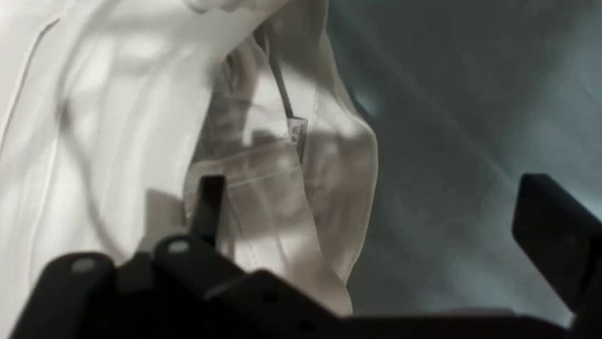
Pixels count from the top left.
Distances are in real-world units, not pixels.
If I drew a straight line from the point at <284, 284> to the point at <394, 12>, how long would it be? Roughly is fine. 0.23 m.
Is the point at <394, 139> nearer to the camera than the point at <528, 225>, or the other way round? The point at <528, 225>.
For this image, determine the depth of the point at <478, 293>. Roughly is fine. 0.30 m.
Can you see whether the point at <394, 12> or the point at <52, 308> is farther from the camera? The point at <394, 12>.
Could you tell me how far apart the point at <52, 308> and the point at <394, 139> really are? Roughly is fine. 0.23 m.
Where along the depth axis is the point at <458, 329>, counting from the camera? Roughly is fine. 0.10 m.
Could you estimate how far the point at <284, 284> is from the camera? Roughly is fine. 0.10 m.
